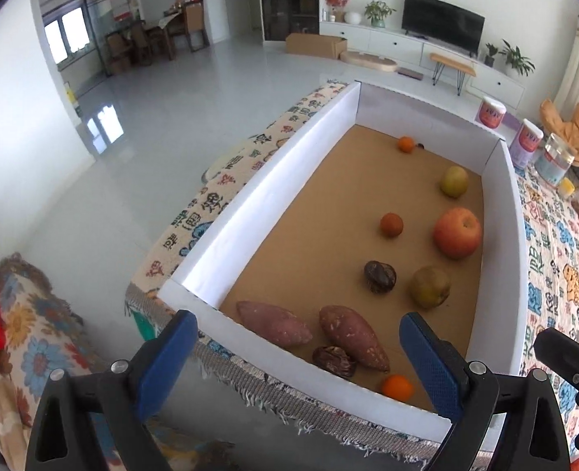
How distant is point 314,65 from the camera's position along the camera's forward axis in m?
2.130

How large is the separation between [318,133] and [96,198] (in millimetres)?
1545

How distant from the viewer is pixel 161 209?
115.9cm

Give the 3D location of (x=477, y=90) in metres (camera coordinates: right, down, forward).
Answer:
(1.953, -1.551, 1.802)

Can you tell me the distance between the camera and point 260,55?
2.422 metres

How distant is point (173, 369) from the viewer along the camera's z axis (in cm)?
7.5

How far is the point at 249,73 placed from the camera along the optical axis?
208.0cm

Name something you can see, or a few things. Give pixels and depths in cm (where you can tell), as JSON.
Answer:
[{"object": "floral blanket", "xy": [24, 322]}, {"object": "red apple", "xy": [458, 232], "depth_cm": 27.0}, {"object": "white-walled box", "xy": [295, 142], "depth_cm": 29.5}]

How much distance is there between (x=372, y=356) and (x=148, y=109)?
246.6 cm

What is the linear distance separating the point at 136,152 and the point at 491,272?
74.76 inches

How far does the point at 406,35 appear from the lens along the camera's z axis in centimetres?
184.8

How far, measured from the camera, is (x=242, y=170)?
16.42 inches

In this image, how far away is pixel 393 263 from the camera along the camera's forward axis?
303mm

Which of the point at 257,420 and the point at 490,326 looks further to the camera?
the point at 257,420

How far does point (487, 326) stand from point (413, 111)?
0.383 meters

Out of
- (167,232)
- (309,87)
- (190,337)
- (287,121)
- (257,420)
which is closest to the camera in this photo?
(190,337)

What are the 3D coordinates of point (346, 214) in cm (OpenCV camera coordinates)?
(8.0, -2.9, 34.9)

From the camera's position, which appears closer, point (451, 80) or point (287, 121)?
point (287, 121)
